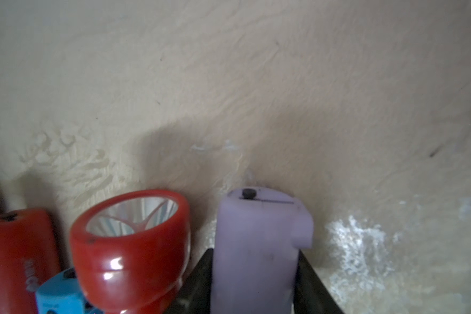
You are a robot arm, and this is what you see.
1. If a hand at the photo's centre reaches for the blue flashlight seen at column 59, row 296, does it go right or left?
left
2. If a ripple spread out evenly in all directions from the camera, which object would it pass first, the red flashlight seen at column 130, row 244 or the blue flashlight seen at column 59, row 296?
the red flashlight
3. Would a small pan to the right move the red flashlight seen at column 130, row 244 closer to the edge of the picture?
yes
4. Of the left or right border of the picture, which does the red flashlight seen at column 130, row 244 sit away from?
right
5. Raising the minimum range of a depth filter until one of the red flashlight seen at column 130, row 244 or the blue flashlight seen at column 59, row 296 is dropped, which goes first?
the red flashlight
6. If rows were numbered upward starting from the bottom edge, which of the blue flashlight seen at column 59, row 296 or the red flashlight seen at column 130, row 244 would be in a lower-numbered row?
the blue flashlight
